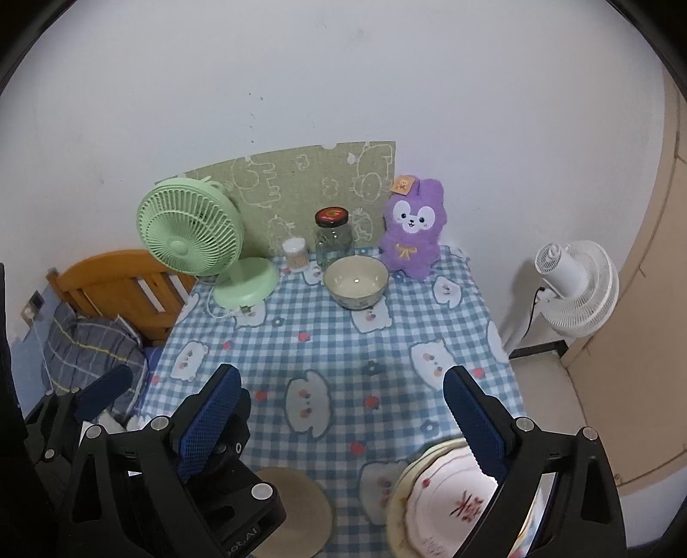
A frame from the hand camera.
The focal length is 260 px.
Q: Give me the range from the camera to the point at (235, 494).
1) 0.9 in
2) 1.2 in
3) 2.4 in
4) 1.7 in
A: 3
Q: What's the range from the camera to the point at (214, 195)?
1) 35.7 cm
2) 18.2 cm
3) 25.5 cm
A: 1
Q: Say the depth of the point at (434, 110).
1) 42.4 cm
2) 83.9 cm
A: 1
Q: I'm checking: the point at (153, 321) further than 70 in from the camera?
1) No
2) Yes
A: 1
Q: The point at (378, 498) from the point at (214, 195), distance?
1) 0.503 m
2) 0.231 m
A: 1
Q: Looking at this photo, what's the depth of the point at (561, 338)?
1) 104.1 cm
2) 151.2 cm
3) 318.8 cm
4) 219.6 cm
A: 1
